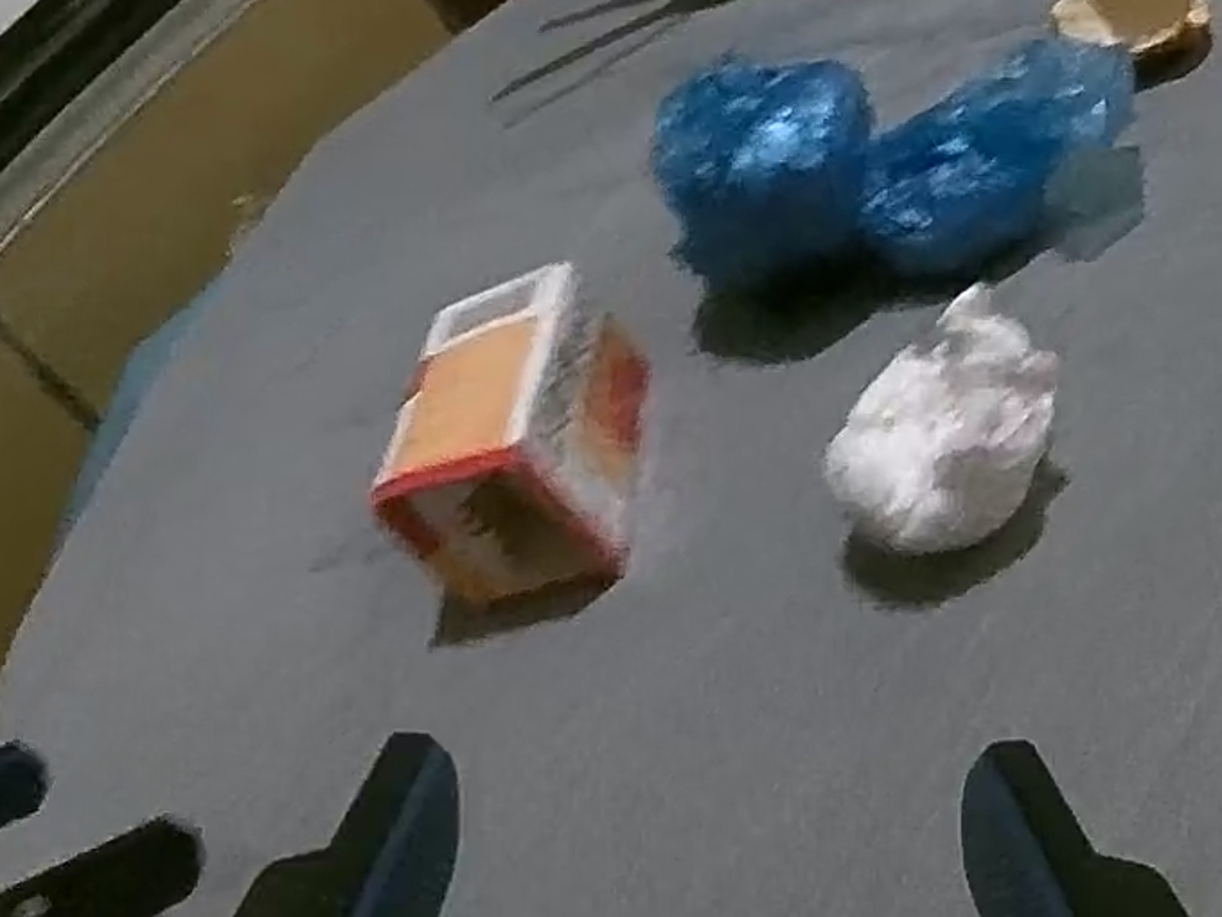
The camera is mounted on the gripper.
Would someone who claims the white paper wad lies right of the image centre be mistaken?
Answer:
no
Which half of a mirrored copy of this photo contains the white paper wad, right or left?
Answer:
left
